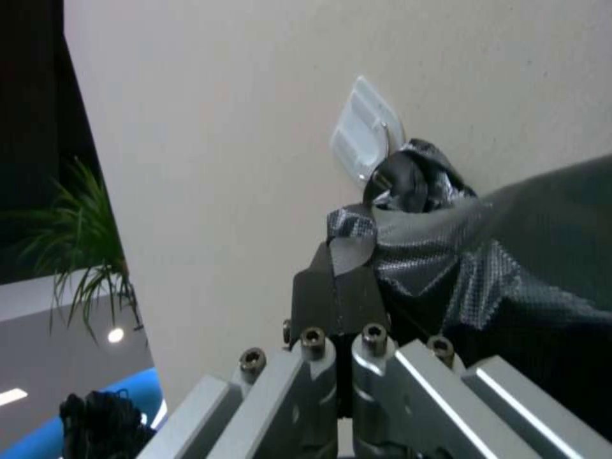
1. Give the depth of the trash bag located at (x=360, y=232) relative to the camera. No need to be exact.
About 15 centimetres.
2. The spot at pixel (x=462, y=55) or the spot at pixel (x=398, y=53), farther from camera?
The spot at pixel (x=398, y=53).
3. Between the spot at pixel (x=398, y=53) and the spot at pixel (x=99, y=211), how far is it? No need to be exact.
About 126 centimetres.
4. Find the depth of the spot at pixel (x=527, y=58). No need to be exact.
About 14 centimetres.
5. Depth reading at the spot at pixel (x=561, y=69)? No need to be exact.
About 13 centimetres.
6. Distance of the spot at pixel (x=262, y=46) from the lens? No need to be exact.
About 27 centimetres.
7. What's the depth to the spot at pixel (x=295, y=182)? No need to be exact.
About 26 centimetres.
